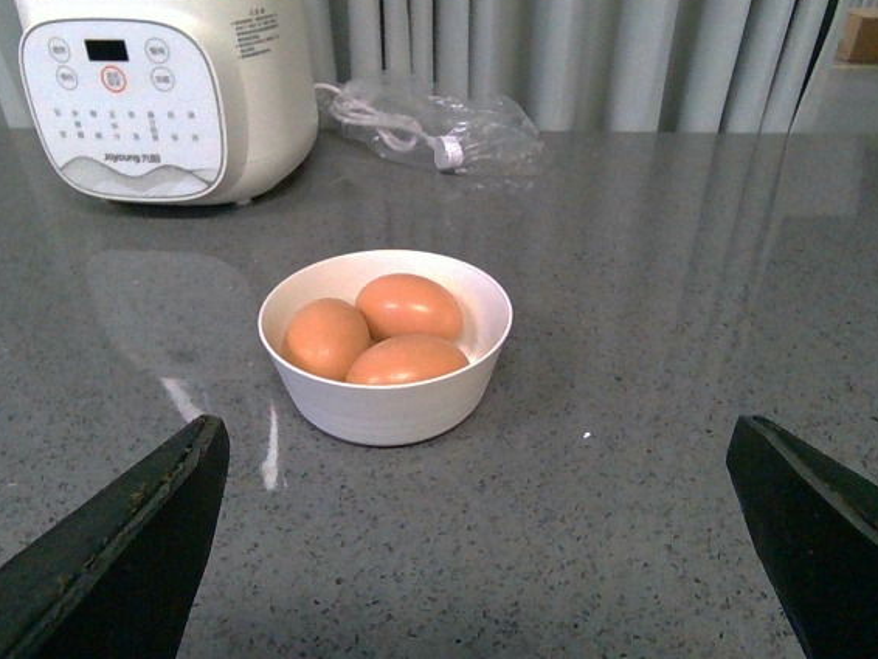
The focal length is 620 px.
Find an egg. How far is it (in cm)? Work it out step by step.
Location: (400, 303)
Edge pixels: (357, 307), (459, 307)
Span in the image = 459 - 357 = 102 px
Physical span ≈ 5.3 cm
Distance from the camera = focal length * physical span / span in the image = 620 * 5.3 / 102 = 32.2 cm
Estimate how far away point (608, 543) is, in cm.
23.5
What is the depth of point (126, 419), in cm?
29.8
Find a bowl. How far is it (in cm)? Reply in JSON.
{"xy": [365, 414], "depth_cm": 25.8}
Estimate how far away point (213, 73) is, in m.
0.430
